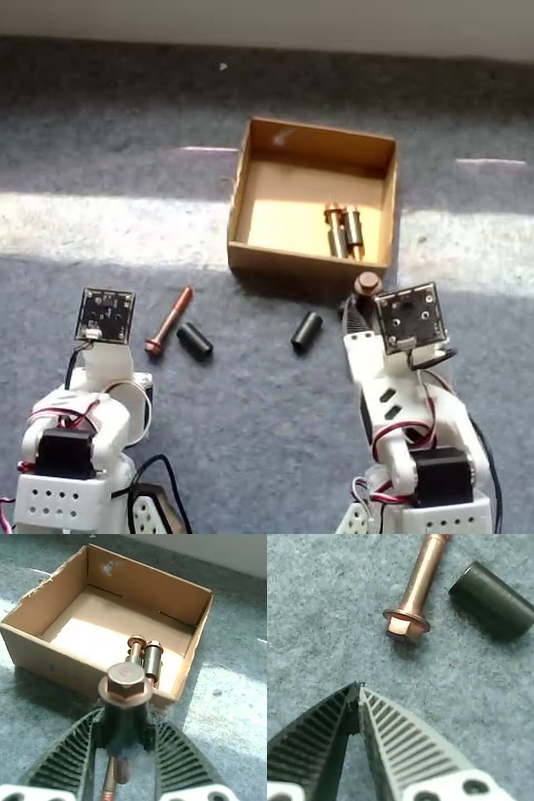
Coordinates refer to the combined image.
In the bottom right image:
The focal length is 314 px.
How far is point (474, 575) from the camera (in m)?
0.127
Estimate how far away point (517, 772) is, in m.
0.134
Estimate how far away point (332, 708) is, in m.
0.115
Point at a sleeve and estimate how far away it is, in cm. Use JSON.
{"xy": [494, 601], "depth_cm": 12.7}
